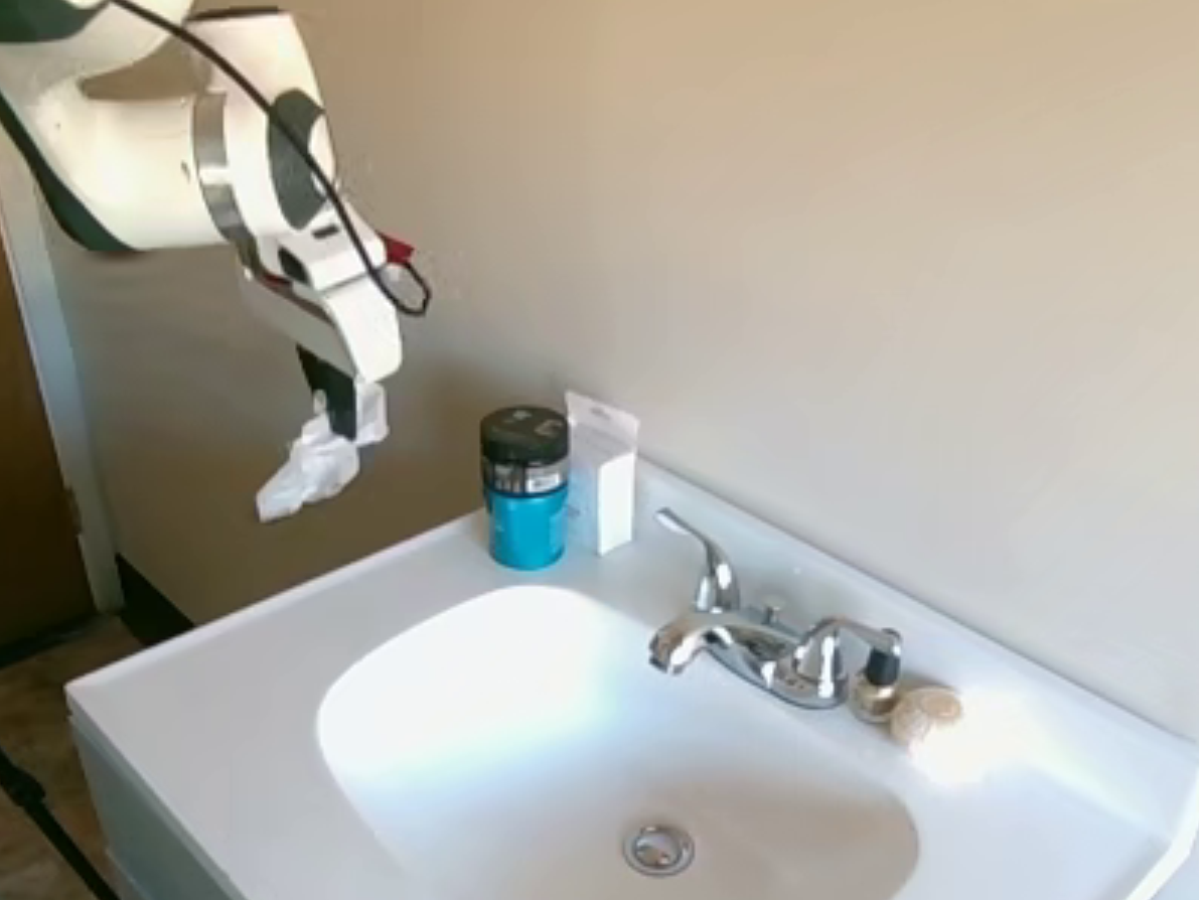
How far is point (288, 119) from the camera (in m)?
0.76
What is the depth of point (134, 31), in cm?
56.6
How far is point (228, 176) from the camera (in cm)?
74.9
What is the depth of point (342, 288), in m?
0.87
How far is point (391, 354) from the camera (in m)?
0.90
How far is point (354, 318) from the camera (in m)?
0.87
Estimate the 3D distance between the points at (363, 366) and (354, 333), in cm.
2.7
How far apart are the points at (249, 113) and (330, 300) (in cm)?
14.8
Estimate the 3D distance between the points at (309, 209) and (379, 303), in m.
0.11
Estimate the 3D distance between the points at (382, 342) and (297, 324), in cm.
9.6
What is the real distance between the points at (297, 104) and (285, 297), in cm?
19.6
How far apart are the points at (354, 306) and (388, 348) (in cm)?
4.2
